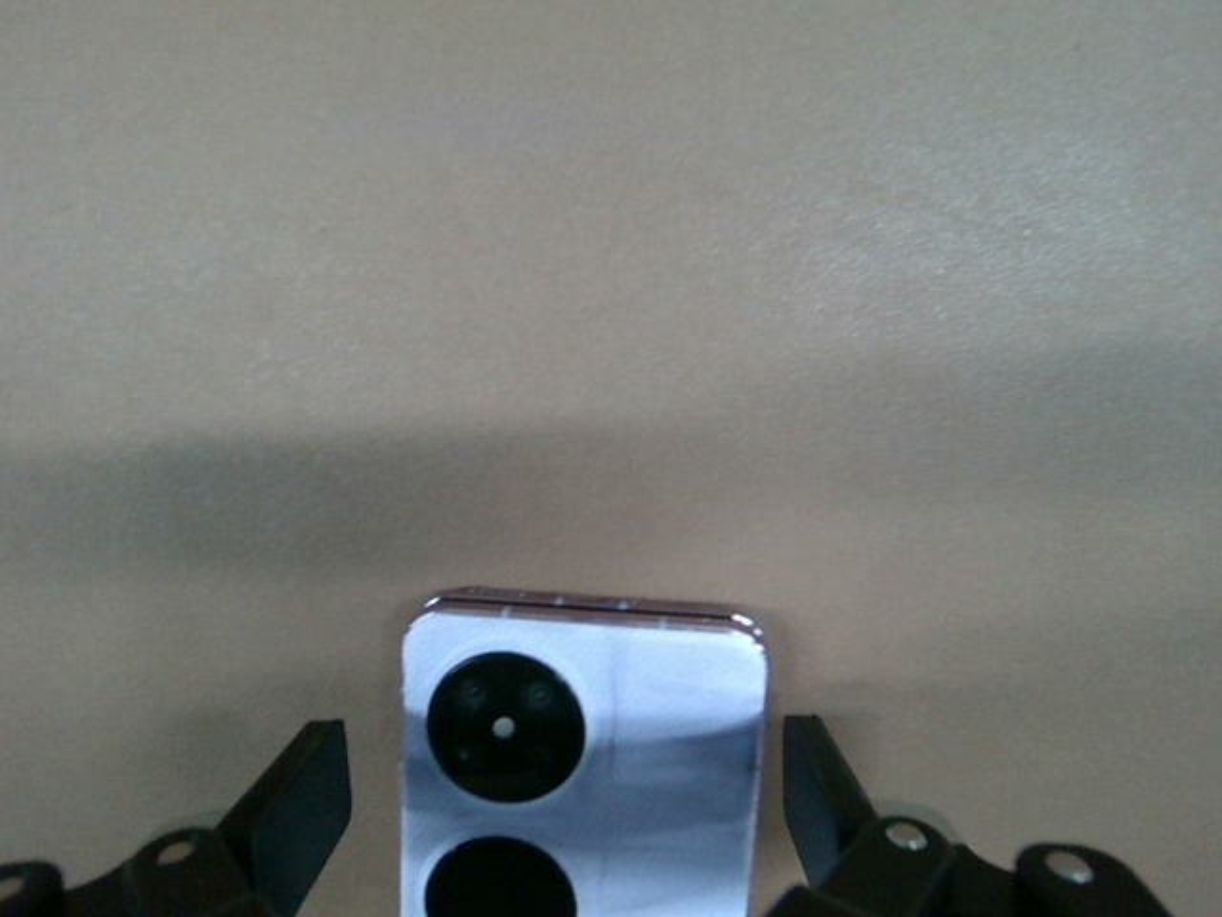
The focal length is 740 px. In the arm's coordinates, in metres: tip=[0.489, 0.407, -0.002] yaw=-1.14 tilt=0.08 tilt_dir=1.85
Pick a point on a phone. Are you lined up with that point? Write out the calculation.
Phone: pixel (583, 734)
Where the gripper would land: (566, 730)
Error right in the image ≈ 0.006 m
Error up in the image ≈ 0.009 m
Image right, in the arm's axes = (cos(yaw), sin(yaw)) = (cos(-1.14), sin(-1.14)) = (0.418, -0.909)
Image up, in the arm's axes = (-sin(yaw), cos(yaw)) = (0.909, 0.418)
Move = error right · image right + error up · image up = 0.006 · (0.418, -0.909) + 0.009 · (0.909, 0.418) = (0.011, -0.002) m
Goal = tip + move = (0.489, 0.407) + (0.011, -0.002) = (0.500, 0.405) m
Distance to move = √(0.011² + (-0.002)²) = 0.011 m
Lined up (within 0.02 m)? 0.011 < 0.02, so yes
